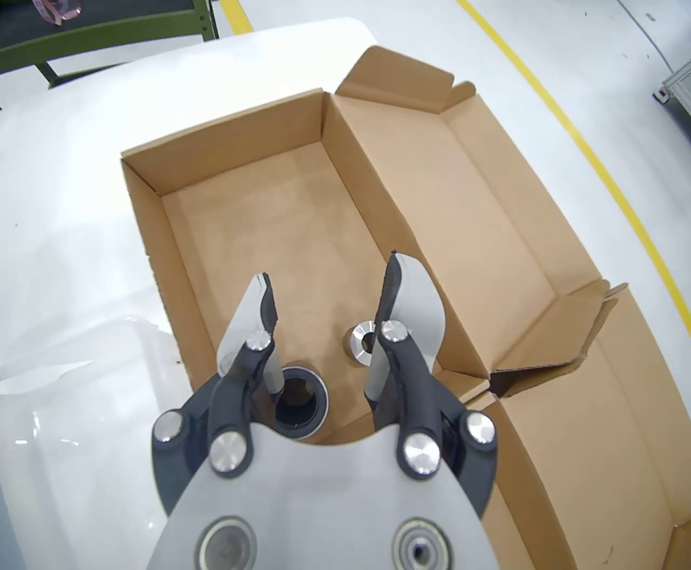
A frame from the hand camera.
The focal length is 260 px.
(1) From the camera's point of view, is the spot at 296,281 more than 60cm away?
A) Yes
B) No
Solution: B
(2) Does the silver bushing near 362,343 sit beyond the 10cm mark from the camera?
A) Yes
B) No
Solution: A
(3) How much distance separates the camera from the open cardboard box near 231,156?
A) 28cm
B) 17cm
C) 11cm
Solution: A
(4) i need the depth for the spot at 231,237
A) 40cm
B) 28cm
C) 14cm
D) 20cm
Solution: B
